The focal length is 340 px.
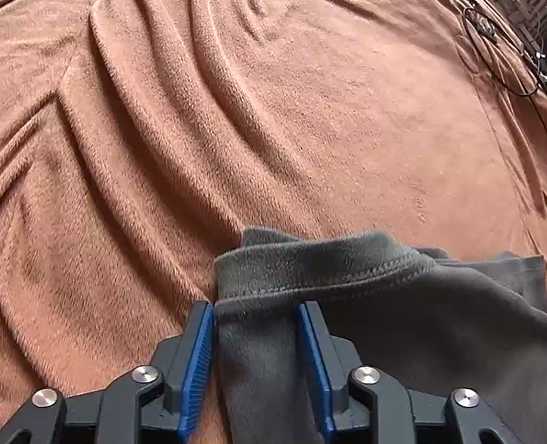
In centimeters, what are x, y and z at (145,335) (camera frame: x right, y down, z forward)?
(-4.4, 4.0, 10.6)

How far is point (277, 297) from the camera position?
0.359 feet

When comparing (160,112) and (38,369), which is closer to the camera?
(38,369)

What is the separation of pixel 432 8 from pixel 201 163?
36.7 cm

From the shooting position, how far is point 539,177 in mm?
322

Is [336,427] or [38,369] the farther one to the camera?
[38,369]

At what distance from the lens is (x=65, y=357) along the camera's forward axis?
91 millimetres

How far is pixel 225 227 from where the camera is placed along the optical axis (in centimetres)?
12.9

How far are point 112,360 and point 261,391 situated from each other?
0.052 m

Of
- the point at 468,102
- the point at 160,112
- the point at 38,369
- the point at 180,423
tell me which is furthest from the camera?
the point at 468,102

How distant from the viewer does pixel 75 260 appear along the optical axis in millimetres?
104

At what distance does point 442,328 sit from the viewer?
0.409 ft

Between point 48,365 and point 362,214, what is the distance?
15.5cm

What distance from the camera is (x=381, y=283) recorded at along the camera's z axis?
117 millimetres

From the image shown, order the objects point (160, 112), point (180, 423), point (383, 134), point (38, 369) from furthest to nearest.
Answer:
point (383, 134) → point (160, 112) → point (38, 369) → point (180, 423)

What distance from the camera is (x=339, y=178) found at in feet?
0.563

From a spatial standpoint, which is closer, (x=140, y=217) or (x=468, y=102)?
(x=140, y=217)

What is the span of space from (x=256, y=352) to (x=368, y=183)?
0.115 meters

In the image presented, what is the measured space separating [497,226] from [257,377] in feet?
0.806

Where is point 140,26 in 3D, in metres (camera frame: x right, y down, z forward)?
(-0.071, -0.108, 0.151)

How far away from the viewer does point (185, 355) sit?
80mm

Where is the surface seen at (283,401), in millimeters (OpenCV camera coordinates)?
(4, 60, 100)

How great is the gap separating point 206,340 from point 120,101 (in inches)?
4.24
